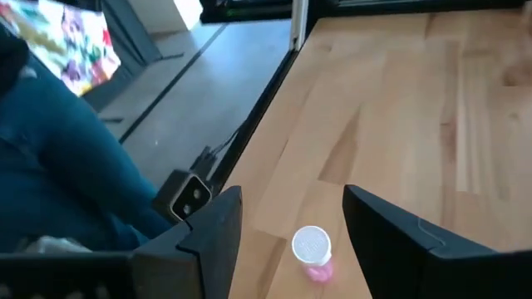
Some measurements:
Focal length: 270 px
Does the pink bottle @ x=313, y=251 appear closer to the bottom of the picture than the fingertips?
yes
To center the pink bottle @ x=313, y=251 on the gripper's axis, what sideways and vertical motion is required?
0.7 inches right, then 2.7 inches down
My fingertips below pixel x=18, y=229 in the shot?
no
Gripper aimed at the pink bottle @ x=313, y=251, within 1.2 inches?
no
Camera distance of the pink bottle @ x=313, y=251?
6.9 inches
